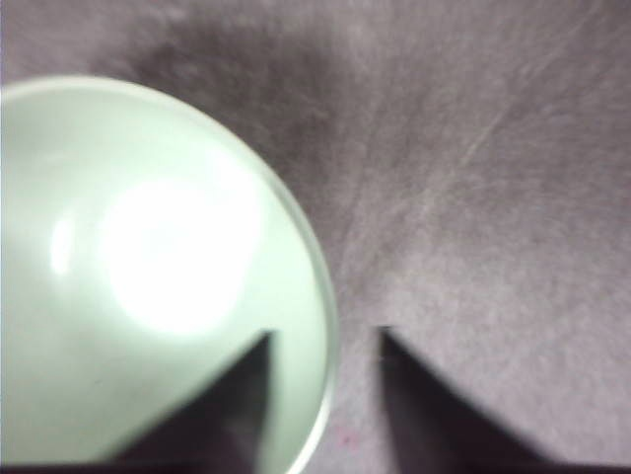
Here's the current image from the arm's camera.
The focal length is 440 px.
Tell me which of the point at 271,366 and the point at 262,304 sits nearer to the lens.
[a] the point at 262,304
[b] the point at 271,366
b
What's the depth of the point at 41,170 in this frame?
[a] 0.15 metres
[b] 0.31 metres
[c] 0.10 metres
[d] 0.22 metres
a
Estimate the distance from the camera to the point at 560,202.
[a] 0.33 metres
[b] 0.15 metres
b
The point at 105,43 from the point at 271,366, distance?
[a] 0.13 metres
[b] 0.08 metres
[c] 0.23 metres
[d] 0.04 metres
a
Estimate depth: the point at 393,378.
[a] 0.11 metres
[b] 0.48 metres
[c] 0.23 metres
a
